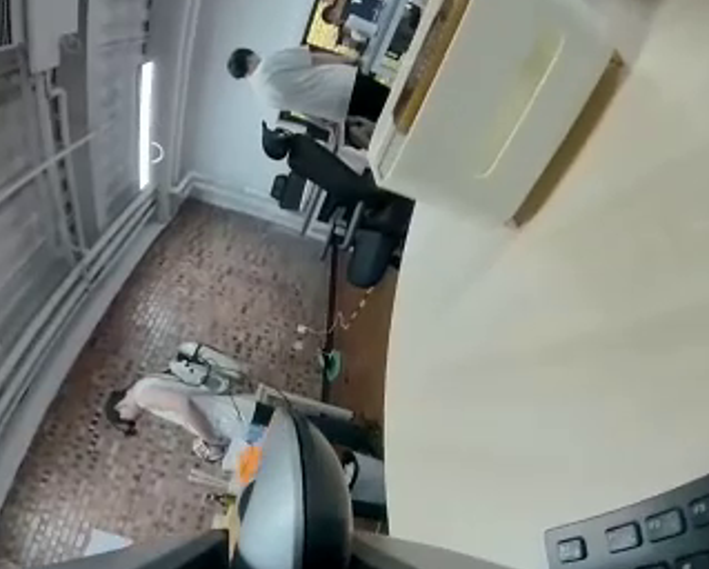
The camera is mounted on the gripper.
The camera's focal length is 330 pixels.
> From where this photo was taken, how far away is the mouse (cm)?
5.8 cm
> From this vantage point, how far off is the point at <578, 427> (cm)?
17.5 cm
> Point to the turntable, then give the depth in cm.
can't see any turntable
